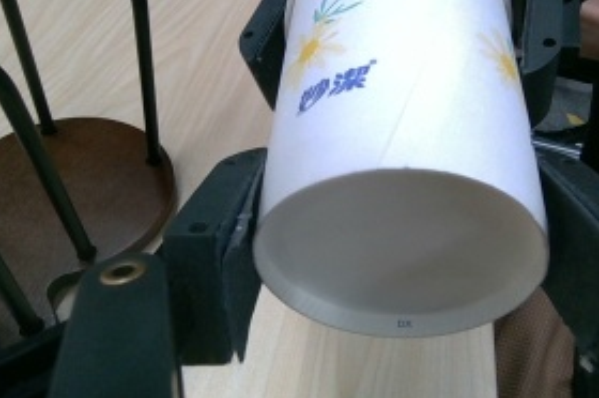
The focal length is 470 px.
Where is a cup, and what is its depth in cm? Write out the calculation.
Position in the image: (403, 251)
Edges: (274, 124), (527, 124)
Span in pixels = 527 - 274 = 253 px
Real span ~ 4.2 cm
Distance from the camera = focal length * real span / span in pixels = 470 * 4.2 / 253 = 7.8 cm
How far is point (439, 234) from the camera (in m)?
0.070
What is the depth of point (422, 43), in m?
0.076
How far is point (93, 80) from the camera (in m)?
0.319
